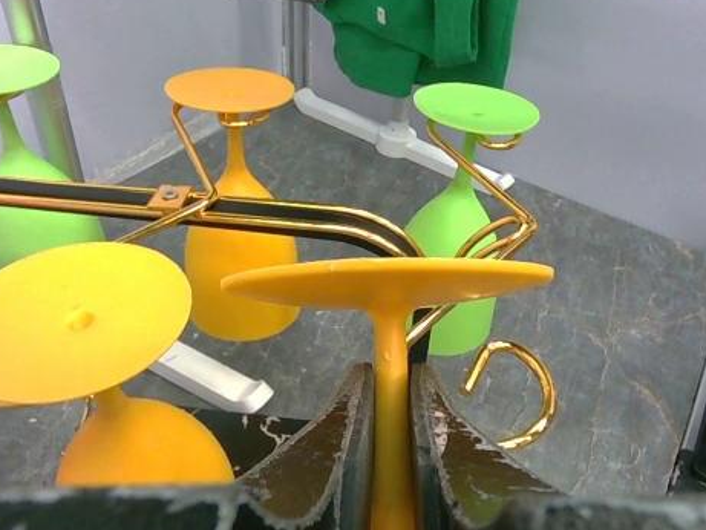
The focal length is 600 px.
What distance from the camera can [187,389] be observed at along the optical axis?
0.532 metres

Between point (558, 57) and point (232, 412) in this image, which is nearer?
point (232, 412)

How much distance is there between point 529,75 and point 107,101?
539 mm

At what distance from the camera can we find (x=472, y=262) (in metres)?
0.116

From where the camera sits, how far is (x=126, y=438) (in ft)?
0.796

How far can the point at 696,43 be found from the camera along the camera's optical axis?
2.238ft

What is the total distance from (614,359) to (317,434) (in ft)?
1.874

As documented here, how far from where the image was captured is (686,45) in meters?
0.688

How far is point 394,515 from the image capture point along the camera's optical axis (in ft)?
0.380

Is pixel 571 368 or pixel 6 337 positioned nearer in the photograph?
pixel 6 337

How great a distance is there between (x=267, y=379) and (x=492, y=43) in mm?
445

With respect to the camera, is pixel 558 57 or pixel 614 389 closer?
pixel 614 389

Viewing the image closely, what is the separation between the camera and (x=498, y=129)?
327 mm

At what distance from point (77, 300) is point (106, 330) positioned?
0.060ft

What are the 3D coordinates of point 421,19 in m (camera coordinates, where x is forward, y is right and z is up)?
(0.708, 0.081, 0.287)

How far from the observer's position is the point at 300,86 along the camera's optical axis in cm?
103.0

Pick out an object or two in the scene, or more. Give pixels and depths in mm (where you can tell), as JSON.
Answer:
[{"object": "orange wine glass", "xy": [392, 279]}, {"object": "free curled gold hook", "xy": [524, 389], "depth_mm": 557}, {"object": "wine glass rack", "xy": [300, 221]}]

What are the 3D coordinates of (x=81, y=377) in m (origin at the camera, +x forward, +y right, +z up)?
(0.184, -0.081, -0.034)
